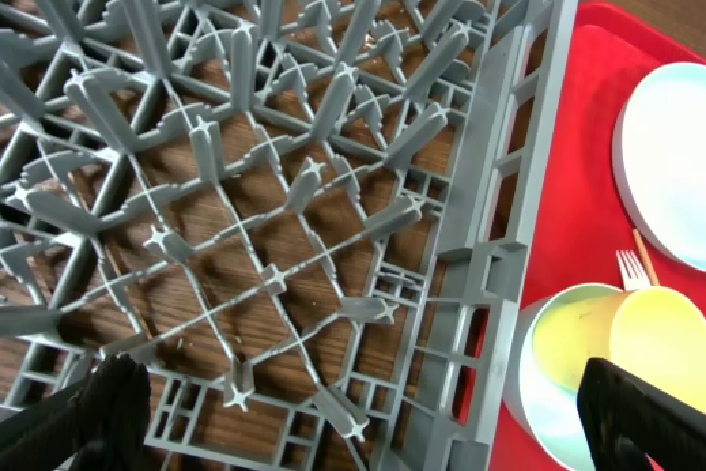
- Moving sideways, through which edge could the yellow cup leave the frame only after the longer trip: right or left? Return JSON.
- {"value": "left"}
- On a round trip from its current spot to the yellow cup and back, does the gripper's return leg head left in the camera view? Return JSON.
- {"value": "yes"}
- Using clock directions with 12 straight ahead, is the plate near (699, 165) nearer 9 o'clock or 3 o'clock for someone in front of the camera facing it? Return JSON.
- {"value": "9 o'clock"}
